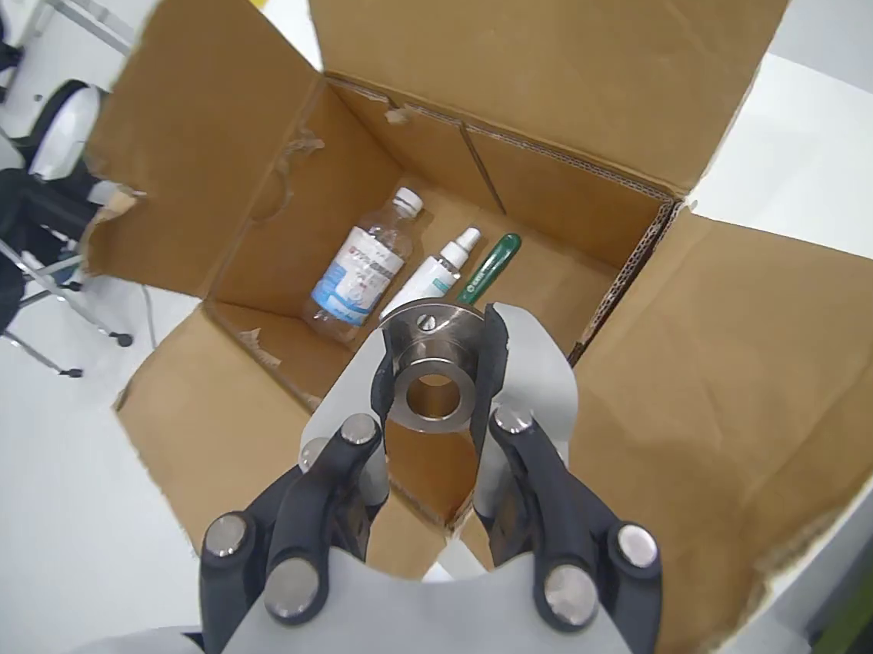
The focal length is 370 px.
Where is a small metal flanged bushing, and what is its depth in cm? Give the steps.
Location: (434, 339)
Opposite edges: (419, 430), (435, 301)
Span in the image = √((435 − 419)² + (430 − 301)²) = 130 px
Actual span ≈ 4.7 cm
Depth = focal length × actual span ÷ span in the image = 370 × 4.7 ÷ 130 = 13.4 cm
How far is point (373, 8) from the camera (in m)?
0.23
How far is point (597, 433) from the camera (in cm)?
18.6
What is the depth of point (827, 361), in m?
0.13
